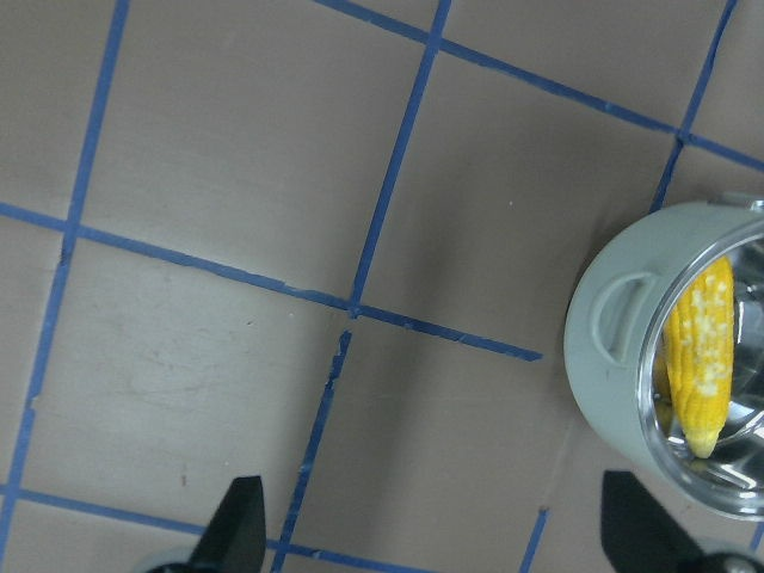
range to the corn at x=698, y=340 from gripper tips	363 millimetres.
